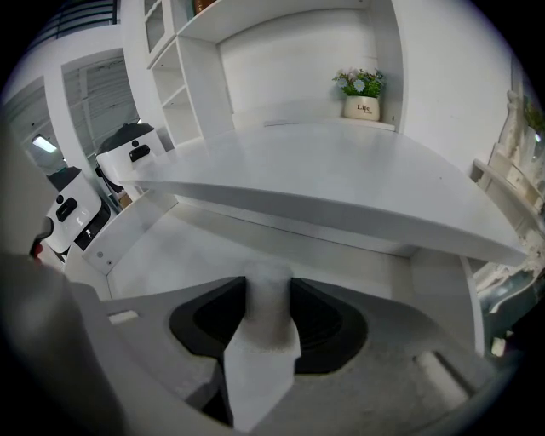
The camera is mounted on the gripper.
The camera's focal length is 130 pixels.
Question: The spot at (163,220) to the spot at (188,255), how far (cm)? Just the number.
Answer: 18.1

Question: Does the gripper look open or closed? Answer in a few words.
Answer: It looks closed.

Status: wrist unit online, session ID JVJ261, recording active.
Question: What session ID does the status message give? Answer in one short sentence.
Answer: The session ID is JVJ261.

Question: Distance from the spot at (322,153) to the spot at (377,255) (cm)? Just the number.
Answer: 15.8

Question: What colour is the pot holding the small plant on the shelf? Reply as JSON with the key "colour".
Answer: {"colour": "cream"}

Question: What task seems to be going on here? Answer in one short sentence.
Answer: The gripper seems to be working at a white furniture unit, perhaps opening or closing part of it.

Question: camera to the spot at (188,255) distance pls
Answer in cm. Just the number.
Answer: 18.9

